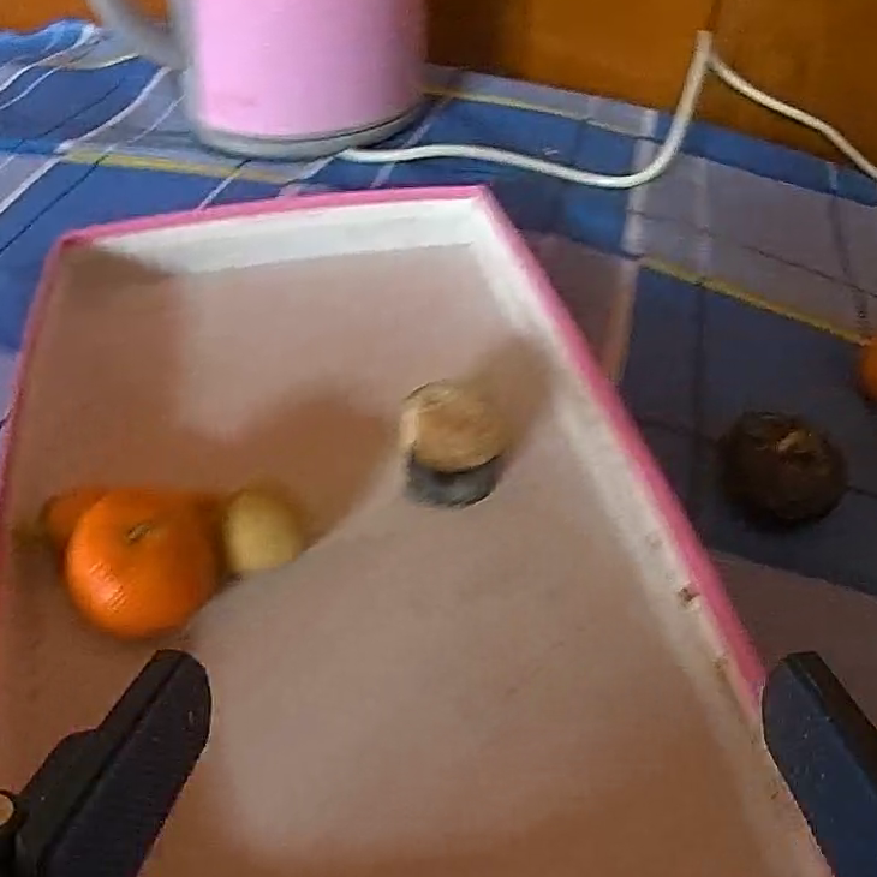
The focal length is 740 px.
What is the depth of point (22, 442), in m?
0.197
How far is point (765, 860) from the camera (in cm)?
15.9
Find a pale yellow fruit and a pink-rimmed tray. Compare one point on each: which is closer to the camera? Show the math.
Pale yellow fruit: pixel (260, 523), depth ≈ 18.8 cm
Pink-rimmed tray: pixel (487, 794), depth ≈ 16.7 cm
Comparison: 16.7 < 18.8
Closer: pink-rimmed tray
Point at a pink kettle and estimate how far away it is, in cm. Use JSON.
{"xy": [293, 35], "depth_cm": 32.3}
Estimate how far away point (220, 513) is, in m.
0.190
